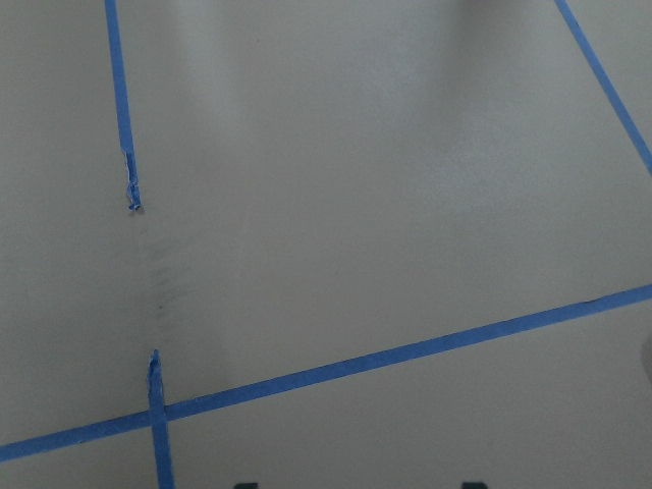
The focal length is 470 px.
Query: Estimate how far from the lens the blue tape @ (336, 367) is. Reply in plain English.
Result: Roughly 0.319m.
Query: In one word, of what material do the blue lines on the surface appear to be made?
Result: Tape
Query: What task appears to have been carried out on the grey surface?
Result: Marking out areas with lines.
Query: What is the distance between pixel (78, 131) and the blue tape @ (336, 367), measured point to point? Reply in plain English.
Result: My estimate is 0.275m.
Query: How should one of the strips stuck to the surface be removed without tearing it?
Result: Peel slowly from one end.
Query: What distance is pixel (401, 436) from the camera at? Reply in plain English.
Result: Depth: 0.305m.
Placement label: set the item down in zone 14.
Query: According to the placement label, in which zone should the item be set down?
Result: The item should be set down in zone 14.
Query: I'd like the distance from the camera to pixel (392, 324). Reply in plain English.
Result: Close to 0.329m.
